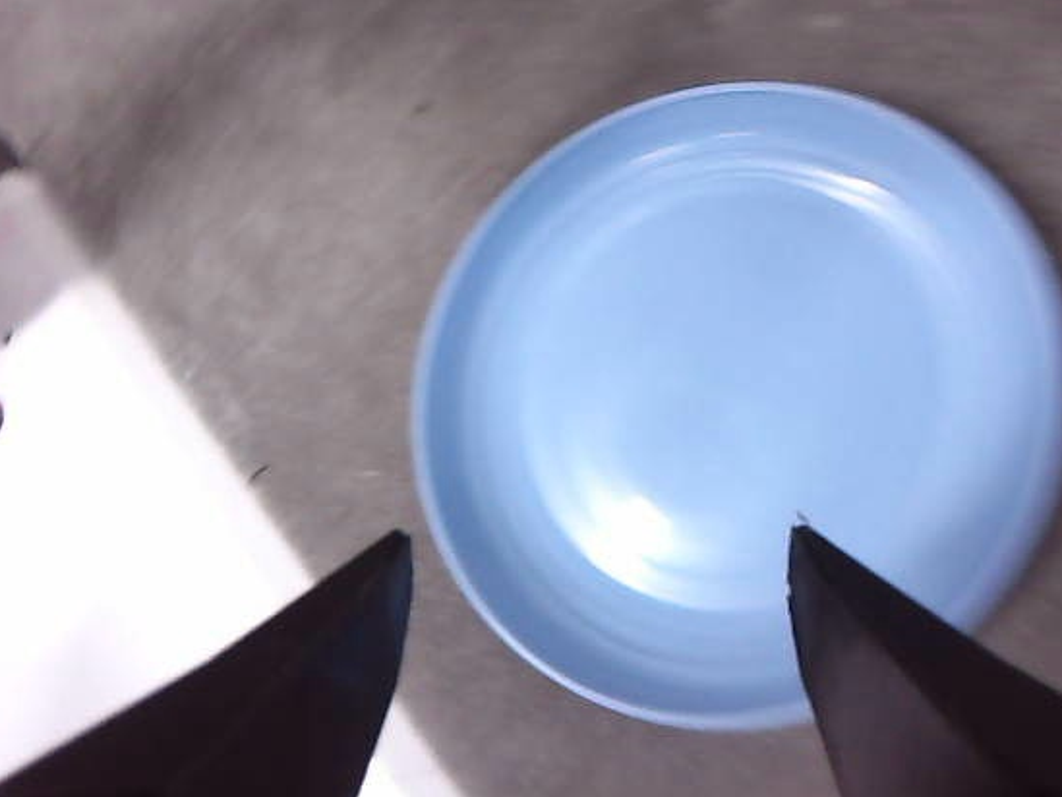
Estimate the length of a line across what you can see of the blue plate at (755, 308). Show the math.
Physical size ≈ 19.8 cm
Opposite edges: (446, 560), (1033, 236)
Apparent size = √((1033 - 446)² + (560 - 236)²) = 670 px
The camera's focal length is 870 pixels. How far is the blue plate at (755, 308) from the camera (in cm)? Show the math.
Depth = focal length · physical size / apparent size = 870 · 19.8 / 670 = 25.7 cm
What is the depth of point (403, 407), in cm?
32.9
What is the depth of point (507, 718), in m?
0.29
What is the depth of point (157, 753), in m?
0.07
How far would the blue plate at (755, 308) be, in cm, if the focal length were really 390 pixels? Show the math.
Depth = focal length · physical size / apparent size = 390 · 19.8 / 670 = 11.5 cm
